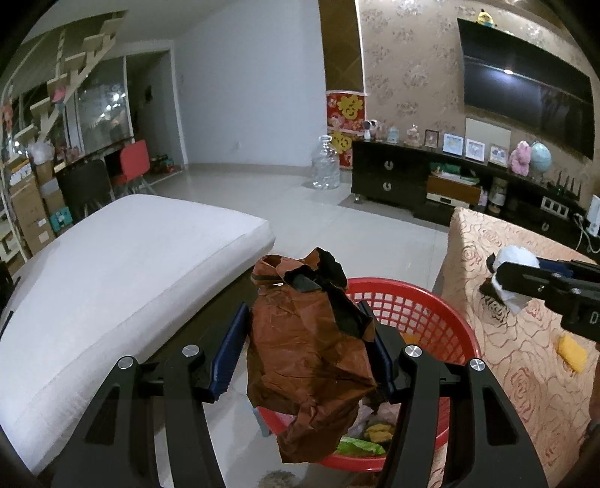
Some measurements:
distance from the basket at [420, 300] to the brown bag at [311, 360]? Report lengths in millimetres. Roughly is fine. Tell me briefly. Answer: Best guess: 198 mm.
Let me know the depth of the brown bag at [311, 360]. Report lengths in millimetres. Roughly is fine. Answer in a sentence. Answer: Its depth is about 83 mm.
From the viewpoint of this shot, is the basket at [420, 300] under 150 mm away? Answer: no
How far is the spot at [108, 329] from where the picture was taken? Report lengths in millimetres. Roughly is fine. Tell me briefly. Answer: Maybe 235 mm.
